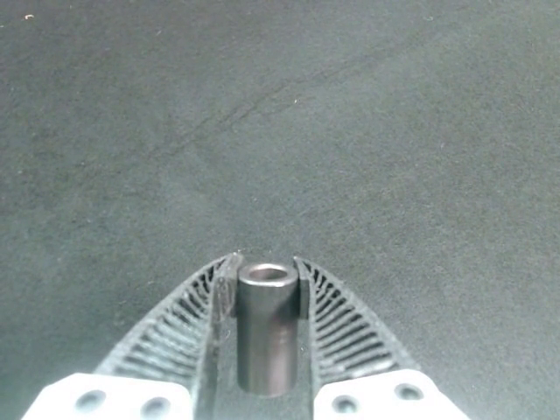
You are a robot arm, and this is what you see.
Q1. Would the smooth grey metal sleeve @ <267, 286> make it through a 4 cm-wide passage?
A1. yes

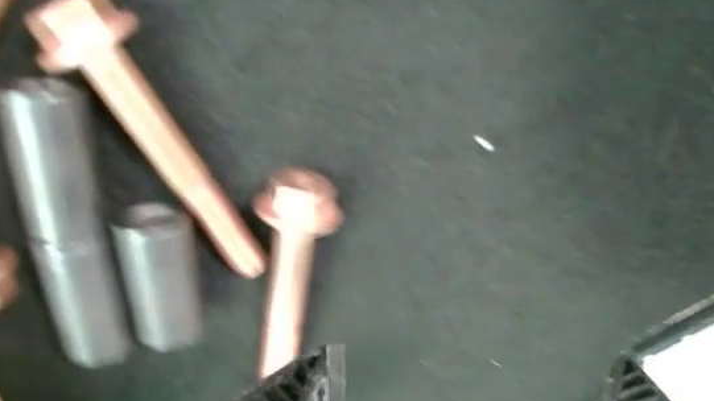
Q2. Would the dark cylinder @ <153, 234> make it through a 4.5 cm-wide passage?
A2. yes

